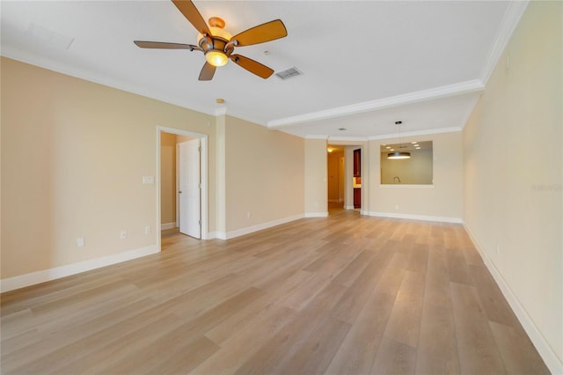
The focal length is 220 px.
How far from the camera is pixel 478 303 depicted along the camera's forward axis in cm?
212

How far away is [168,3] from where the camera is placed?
72.8 inches

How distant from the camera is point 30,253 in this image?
256cm

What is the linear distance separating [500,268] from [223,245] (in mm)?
3929

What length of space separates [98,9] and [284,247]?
12.1 feet

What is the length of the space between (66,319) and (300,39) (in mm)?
3441

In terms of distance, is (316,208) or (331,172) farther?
(331,172)

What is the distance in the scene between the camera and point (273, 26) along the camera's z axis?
1724 mm

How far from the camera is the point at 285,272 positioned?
2.87m

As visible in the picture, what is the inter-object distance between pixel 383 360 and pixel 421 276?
1628 mm

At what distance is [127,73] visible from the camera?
119 inches

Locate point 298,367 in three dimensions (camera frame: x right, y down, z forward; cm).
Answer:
(11, 116, 142)

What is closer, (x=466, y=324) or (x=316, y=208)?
(x=466, y=324)

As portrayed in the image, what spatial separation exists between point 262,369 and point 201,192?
3.69 meters

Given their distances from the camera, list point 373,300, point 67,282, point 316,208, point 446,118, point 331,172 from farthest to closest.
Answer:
1. point 331,172
2. point 316,208
3. point 446,118
4. point 67,282
5. point 373,300

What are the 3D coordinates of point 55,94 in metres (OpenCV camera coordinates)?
(-2.82, -1.16, 2.75)

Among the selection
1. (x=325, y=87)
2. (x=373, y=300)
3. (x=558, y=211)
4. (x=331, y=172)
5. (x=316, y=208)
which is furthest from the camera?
(x=331, y=172)

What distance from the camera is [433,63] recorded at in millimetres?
2756

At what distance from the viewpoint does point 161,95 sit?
370 centimetres

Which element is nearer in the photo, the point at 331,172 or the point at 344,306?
the point at 344,306

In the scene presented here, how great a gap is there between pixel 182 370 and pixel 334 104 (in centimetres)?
429

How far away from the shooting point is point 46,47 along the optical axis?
2.42 m

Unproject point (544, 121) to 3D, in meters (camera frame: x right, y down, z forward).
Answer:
(1.81, -0.45, 1.51)
